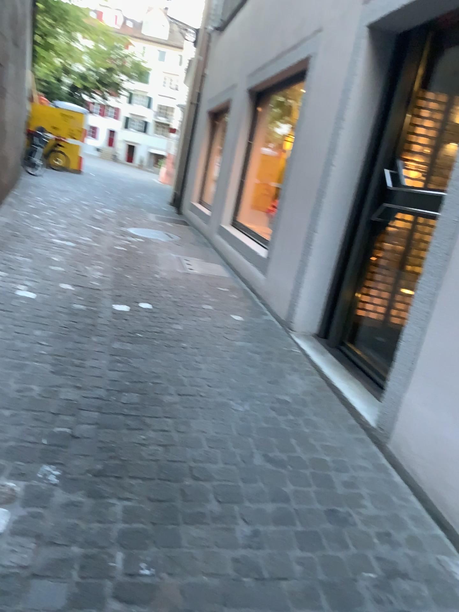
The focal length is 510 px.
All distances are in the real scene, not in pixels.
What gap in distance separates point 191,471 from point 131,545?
440mm

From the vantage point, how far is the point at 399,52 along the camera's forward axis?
319 centimetres

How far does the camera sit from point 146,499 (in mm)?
1748

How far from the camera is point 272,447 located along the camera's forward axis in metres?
2.21

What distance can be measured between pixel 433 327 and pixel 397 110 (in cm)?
176

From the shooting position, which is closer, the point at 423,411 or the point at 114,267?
the point at 423,411

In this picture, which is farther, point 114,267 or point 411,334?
point 114,267

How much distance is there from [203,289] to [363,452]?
104 inches

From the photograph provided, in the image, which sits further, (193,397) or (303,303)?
(303,303)

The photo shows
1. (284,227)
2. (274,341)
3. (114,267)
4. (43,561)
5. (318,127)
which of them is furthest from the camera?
(114,267)

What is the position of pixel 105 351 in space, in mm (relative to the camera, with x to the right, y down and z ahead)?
(-703, 297, 2889)

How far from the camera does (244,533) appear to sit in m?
1.67

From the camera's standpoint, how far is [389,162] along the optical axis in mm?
3246

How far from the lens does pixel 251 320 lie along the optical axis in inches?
156

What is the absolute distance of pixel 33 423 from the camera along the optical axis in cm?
206

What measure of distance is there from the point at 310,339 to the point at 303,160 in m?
1.50

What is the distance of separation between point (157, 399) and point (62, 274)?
2.16m

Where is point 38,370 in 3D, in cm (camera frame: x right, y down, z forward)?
(-93, 35, 249)

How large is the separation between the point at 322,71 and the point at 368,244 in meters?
1.53

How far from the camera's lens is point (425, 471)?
2014 mm

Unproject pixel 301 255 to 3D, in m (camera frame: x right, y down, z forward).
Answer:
(0.54, -0.32, 3.74)

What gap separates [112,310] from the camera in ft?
11.9

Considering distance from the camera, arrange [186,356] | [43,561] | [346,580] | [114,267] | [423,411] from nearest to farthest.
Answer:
[43,561]
[346,580]
[423,411]
[186,356]
[114,267]
